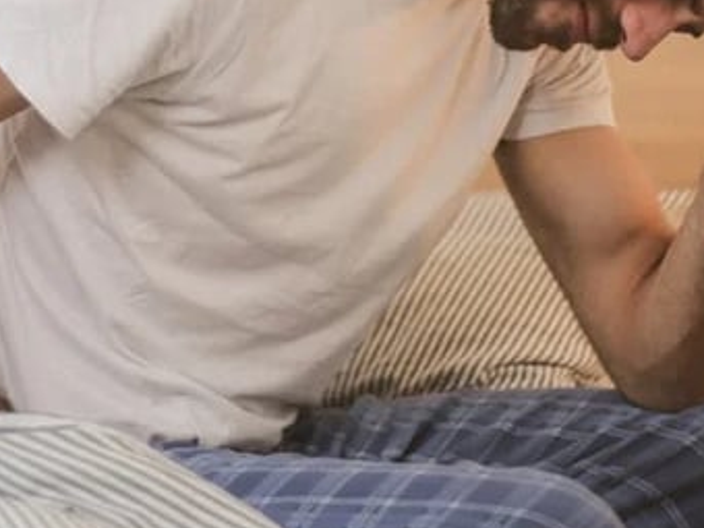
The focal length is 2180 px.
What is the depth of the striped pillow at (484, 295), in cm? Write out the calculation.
Edge pixels: (338, 380), (605, 380)
True span ≈ 24.0 cm
Span in pixels = 605 − 338 = 267 px
Depth = focal length × true span / span in pixels = 2180 × 24.0 / 267 = 196.0 cm
